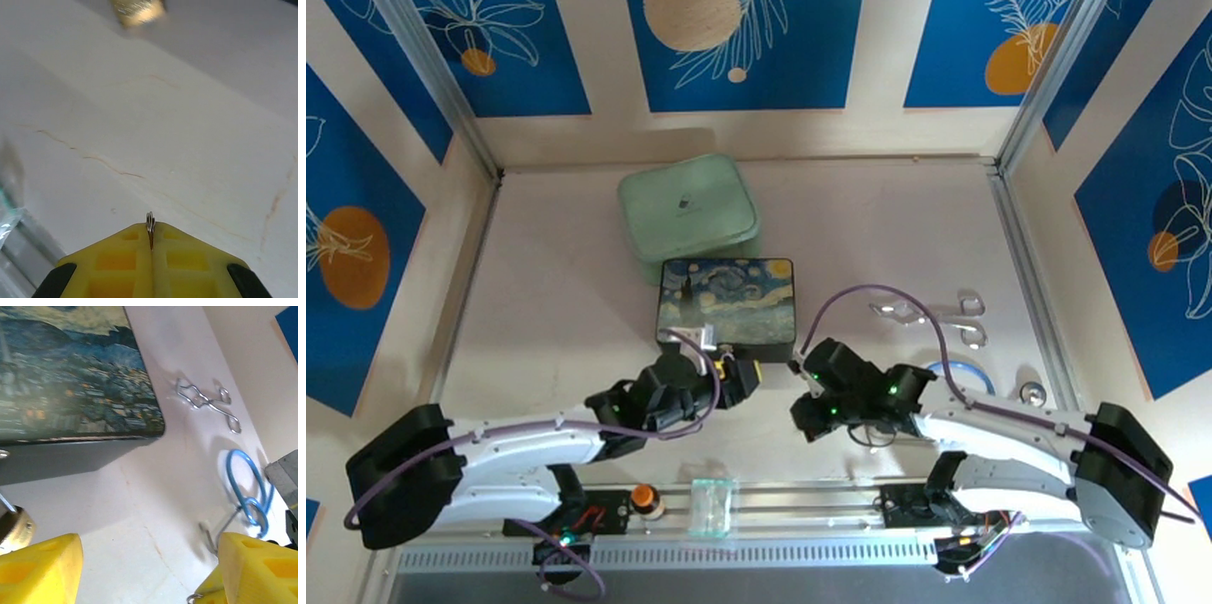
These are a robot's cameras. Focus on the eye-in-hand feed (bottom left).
Tell me the gap between the fingertips and the padlock at x=8, y=528.
[A] 9.6 cm [B] 13.6 cm [C] 4.8 cm [D] 6.8 cm
Answer: [A] 9.6 cm
